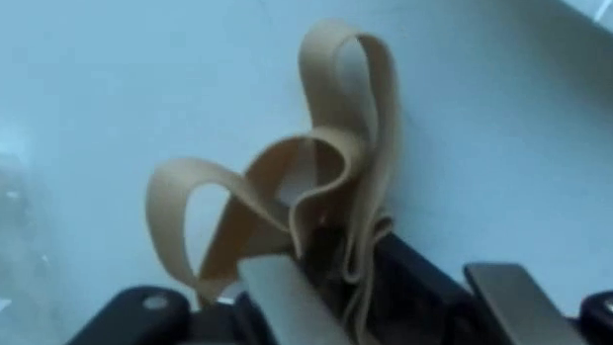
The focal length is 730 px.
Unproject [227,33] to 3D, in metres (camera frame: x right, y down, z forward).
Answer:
(-0.017, -0.030, 0.155)

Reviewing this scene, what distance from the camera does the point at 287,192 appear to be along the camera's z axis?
161 mm

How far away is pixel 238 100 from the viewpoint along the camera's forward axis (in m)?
0.160

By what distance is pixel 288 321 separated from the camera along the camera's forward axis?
0.112 m

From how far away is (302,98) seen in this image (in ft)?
0.525

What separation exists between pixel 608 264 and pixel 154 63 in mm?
112

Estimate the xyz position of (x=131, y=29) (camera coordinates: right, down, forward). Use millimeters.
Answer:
(-38, -31, 155)

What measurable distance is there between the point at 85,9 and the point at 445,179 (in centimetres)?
8.8

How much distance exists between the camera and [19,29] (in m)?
0.154

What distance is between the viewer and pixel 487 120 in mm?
162

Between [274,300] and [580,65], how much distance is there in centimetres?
8.6

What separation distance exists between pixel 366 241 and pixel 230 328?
2.04 inches

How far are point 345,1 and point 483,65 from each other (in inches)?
1.27

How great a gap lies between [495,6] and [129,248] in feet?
0.321

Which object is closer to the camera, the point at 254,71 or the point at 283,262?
the point at 283,262

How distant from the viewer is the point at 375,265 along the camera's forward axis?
161mm

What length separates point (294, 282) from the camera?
12.4 centimetres

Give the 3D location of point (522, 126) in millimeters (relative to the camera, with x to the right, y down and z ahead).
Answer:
(46, -10, 163)

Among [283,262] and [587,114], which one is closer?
[283,262]

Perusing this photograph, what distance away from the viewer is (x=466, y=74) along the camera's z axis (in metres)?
0.159
